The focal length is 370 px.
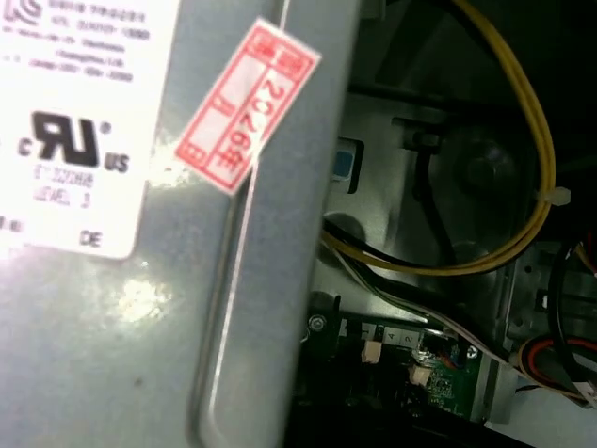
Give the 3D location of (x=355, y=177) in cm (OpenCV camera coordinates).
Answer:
(2.8, -2.3, 18.7)

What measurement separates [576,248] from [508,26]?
0.275ft

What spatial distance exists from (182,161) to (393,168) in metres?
0.165

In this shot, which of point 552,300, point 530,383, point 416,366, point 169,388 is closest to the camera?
point 169,388

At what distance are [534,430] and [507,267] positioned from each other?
0.085 m

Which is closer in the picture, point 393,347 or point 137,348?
point 137,348

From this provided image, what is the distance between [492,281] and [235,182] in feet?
0.602

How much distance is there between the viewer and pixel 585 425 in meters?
0.185

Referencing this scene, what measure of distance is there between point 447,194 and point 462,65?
6.6 cm

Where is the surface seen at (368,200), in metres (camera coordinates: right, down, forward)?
(0.035, -0.012, 0.187)

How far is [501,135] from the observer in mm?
187

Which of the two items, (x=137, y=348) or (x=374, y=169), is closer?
(x=137, y=348)

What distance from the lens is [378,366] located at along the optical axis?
0.530 feet

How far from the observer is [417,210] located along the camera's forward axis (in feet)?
0.611

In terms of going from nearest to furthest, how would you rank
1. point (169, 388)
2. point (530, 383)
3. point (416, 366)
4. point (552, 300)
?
point (169, 388) → point (552, 300) → point (416, 366) → point (530, 383)

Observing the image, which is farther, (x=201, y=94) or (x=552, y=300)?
(x=552, y=300)

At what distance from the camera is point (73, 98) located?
0.111 feet

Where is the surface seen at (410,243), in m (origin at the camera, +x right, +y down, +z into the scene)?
(0.056, 0.010, 0.186)

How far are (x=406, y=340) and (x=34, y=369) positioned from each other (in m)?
0.165

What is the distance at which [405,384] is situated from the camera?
0.517ft

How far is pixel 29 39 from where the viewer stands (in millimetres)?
34

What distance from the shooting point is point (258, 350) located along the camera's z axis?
3.3 cm

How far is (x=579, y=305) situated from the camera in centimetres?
17.8
